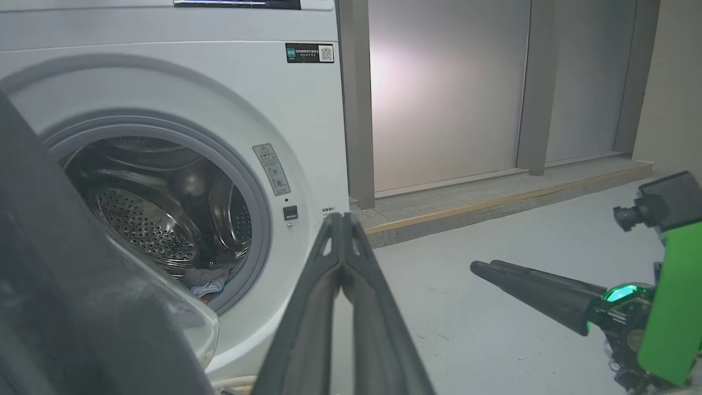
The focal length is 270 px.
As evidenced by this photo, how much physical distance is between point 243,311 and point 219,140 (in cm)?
28.4

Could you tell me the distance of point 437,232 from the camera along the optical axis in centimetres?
148.8

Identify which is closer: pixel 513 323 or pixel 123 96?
pixel 123 96

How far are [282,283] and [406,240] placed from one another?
3.514ft

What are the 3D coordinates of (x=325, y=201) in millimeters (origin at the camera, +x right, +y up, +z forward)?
(-38, -15, 429)

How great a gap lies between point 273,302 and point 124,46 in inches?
16.32

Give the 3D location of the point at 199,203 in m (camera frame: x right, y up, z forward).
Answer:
(-0.392, -0.029, 0.699)

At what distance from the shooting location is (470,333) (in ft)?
2.637

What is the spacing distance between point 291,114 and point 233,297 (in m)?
0.304

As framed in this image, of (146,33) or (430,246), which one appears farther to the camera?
(430,246)

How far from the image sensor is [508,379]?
2.120ft

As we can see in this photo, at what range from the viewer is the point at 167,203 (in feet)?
2.224

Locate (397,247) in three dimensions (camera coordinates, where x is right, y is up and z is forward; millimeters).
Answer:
(246, -282, 1378)

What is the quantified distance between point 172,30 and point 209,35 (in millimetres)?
41

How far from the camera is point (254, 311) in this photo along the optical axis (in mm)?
455

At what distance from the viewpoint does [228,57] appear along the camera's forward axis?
336 mm

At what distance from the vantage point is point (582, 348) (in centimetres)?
70.5

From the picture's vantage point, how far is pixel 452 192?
5.641 ft

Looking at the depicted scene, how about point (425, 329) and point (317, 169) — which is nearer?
point (317, 169)

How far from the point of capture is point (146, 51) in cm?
30.3

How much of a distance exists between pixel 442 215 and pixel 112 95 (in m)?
1.422

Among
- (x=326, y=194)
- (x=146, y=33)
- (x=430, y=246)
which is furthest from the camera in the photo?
(x=430, y=246)

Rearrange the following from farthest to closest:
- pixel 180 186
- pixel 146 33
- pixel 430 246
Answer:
1. pixel 430 246
2. pixel 180 186
3. pixel 146 33
